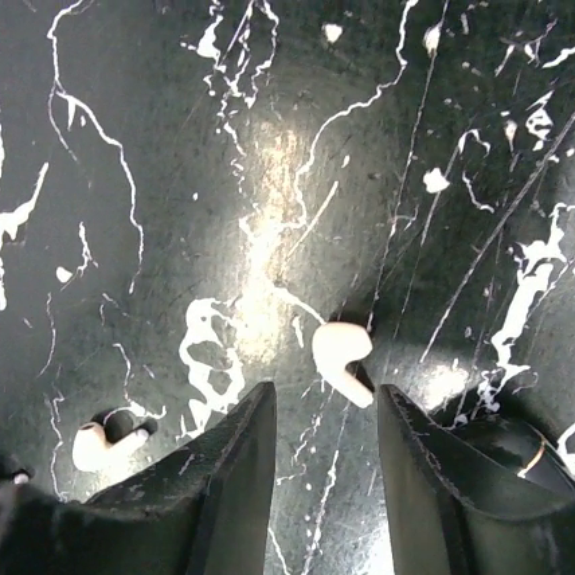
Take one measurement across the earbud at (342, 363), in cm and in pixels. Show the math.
True span ≈ 2.4 cm
Edges: (341, 322), (343, 393)
Span in the image = √((343 - 341)² + (393 - 322)²) = 71 px
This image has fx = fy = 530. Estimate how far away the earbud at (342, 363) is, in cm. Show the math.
Distance = focal length · true span / span in the image = 530 · 2.4 / 71 = 17.9 cm
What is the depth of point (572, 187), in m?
0.140
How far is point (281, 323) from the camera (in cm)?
17.7
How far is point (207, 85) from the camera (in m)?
0.154
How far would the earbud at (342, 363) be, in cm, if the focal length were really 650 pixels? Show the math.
Distance = focal length · true span / span in the image = 650 · 2.4 / 71 = 22.0 cm
